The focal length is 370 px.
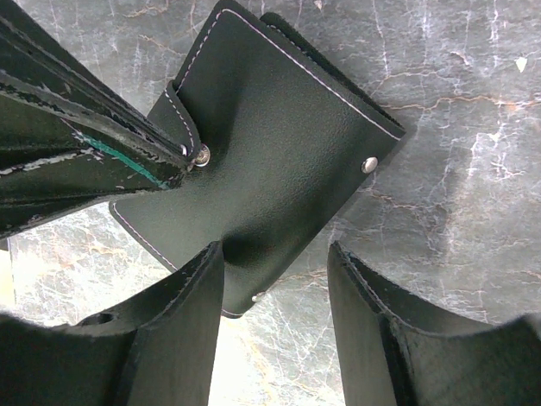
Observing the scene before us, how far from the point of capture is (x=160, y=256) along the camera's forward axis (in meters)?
0.165

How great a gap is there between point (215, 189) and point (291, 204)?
31 mm

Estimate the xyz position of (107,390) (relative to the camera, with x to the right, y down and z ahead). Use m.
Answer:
(-0.024, 0.027, 0.054)

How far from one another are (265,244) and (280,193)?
2.2cm

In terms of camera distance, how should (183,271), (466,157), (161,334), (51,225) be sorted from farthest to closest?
(51,225) > (466,157) > (183,271) > (161,334)

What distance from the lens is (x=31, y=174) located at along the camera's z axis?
10.1 centimetres

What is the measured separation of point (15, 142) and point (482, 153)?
0.142m

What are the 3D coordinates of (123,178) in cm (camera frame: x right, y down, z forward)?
(-4.6, -0.8, 11.7)

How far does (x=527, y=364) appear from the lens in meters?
0.033

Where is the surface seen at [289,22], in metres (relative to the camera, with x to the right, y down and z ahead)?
(0.007, -0.068, 0.141)

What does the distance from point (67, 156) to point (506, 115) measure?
13.7 centimetres

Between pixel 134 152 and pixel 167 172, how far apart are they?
1.6 cm

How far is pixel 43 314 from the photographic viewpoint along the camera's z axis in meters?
0.219

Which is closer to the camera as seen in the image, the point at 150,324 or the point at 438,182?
the point at 150,324

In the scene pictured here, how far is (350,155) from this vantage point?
0.419 feet

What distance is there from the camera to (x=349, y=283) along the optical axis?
9.8 centimetres

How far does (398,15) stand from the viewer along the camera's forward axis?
0.423 ft

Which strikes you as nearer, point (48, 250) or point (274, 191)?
point (274, 191)

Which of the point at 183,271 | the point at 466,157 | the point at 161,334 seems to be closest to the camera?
the point at 161,334

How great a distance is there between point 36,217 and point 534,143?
0.522 ft

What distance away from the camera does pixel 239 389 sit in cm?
18.4

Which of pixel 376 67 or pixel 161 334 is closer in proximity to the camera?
pixel 161 334

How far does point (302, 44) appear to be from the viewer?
0.453 feet
